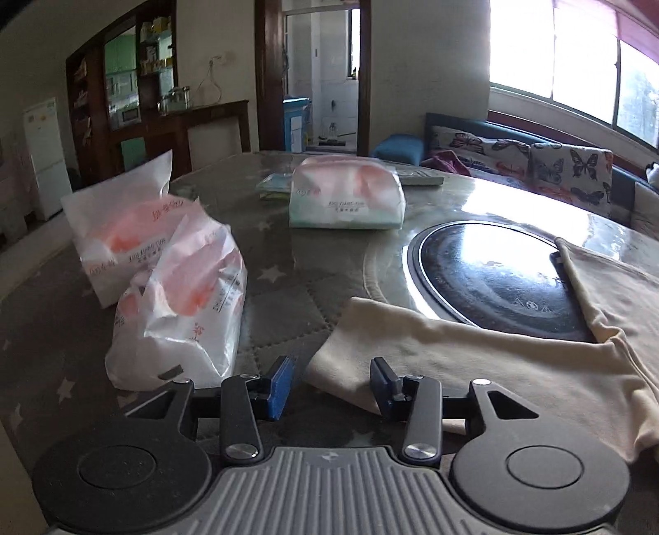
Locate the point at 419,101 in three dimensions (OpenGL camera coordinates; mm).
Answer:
(572, 1219, -1640)

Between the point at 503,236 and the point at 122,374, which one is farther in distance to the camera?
the point at 503,236

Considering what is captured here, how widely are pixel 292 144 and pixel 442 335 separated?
3337mm

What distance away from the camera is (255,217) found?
0.357 metres

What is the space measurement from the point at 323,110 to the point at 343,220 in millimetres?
4312

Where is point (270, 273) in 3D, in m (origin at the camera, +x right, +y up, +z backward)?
(-0.052, 0.014, -0.260)

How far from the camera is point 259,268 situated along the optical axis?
0.880 feet

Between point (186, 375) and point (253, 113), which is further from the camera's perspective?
point (253, 113)

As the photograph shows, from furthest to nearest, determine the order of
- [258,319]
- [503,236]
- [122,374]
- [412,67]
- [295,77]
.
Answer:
[295,77] → [412,67] → [503,236] → [258,319] → [122,374]

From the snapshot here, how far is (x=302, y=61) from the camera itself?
128.26 inches

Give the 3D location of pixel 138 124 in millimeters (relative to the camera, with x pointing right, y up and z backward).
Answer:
(-1300, 1121, -1529)

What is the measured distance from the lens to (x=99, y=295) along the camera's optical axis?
20.3 cm

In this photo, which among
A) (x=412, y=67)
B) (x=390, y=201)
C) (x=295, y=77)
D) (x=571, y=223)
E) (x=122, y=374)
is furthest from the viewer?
(x=295, y=77)

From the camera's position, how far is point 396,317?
0.659 ft

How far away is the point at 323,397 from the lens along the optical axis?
0.538 ft

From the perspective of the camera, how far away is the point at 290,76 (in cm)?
337.1

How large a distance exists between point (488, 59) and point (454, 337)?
2077 millimetres

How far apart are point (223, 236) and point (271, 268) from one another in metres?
0.066

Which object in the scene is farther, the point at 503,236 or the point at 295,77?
the point at 295,77

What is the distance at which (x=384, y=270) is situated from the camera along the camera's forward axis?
0.268 meters

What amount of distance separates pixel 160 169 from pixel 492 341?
30.8 centimetres

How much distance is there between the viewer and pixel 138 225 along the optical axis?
0.227 m

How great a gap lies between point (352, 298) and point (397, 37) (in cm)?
205.7
